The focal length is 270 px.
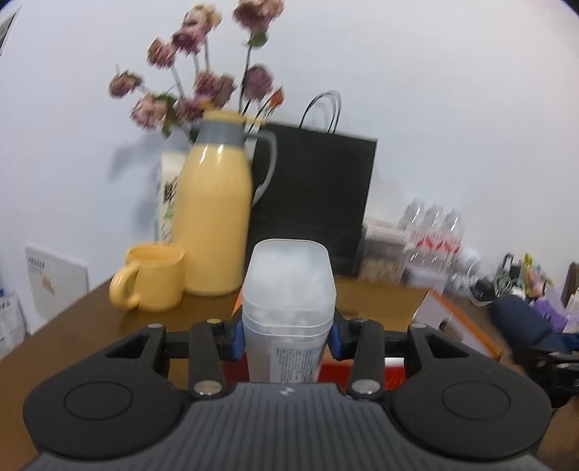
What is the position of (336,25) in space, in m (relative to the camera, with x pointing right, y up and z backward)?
(0.132, 0.585, -0.547)

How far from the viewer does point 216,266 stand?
17.38 inches

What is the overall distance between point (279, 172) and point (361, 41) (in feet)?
1.466

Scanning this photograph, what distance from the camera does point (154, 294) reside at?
0.362m

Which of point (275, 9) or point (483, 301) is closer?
point (275, 9)

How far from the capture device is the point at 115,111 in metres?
0.621

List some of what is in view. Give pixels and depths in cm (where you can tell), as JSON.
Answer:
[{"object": "clear plastic container", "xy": [288, 312]}, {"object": "yellow jug", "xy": [214, 225], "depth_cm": 42.4}, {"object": "worktop", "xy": [72, 333], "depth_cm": 25.7}]

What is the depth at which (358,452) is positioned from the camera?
38 mm

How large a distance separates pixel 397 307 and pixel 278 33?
71.5 centimetres

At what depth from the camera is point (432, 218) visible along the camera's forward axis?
2.116 ft

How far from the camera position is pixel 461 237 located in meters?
0.632

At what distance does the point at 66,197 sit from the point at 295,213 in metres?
0.794

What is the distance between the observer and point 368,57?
56.9 cm

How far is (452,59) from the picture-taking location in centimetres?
54.6

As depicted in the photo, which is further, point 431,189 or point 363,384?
point 431,189

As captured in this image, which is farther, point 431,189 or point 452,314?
point 431,189

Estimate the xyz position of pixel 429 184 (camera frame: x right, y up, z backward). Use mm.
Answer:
(380, 155, -645)

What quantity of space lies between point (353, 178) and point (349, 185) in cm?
1.6
